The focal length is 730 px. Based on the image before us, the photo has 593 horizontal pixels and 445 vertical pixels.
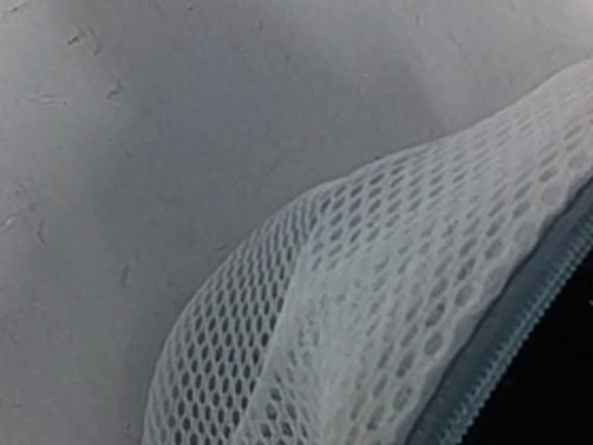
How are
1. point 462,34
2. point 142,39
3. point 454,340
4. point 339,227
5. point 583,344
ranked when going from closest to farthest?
1. point 454,340
2. point 339,227
3. point 583,344
4. point 142,39
5. point 462,34

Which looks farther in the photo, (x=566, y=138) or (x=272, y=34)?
(x=272, y=34)

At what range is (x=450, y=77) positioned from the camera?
239 millimetres

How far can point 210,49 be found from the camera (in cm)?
20.1

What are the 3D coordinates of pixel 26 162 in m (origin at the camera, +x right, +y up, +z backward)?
(-0.068, 0.016, -0.174)

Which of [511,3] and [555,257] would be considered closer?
[555,257]

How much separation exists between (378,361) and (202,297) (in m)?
0.099

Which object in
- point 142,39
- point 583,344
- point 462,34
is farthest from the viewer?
point 462,34

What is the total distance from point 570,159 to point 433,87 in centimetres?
15.0

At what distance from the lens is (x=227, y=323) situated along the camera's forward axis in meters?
0.155

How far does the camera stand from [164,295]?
0.185 metres

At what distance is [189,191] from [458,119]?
3.88 inches

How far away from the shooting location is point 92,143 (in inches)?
7.17

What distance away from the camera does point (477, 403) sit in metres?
0.075

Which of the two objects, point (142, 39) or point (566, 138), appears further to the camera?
point (142, 39)

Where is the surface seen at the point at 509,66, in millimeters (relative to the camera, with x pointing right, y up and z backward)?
(77, 58, -254)

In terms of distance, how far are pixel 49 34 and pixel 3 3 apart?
1.6cm

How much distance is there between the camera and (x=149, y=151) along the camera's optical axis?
189 mm

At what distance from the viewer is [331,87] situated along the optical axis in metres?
0.217

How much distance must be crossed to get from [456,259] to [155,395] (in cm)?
11.0

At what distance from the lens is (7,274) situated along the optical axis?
0.551 feet

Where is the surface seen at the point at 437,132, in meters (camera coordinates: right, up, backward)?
(0.046, 0.030, -0.233)
